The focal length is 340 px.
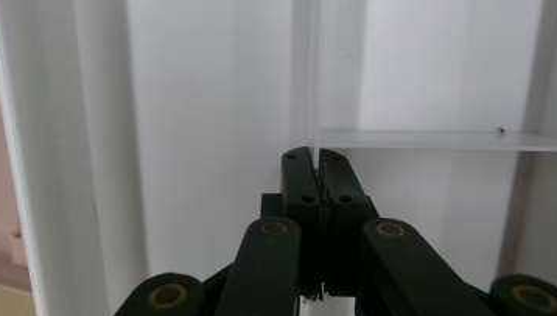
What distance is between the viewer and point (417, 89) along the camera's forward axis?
17.6 centimetres

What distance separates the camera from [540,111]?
0.17m

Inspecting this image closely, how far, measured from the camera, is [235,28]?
18.2 centimetres

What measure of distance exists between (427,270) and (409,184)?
0.427 feet

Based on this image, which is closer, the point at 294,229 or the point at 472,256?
the point at 294,229

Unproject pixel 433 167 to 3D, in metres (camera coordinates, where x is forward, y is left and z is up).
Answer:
(0.181, -0.084, -0.005)

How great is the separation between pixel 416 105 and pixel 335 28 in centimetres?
5.8

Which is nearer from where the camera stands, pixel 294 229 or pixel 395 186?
pixel 294 229

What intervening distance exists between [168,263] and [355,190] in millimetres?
162

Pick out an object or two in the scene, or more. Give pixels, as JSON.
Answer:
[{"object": "cross divider", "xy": [453, 139]}]

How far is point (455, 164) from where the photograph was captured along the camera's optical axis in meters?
0.18

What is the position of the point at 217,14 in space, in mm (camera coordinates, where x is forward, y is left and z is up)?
(182, 33, 77)

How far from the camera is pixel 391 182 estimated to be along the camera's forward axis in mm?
183

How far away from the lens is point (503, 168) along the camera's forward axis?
18.0 cm

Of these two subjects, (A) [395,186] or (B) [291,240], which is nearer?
(B) [291,240]

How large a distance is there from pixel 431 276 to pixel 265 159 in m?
0.14

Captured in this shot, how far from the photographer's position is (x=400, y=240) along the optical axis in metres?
0.07

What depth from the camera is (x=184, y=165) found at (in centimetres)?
19.9
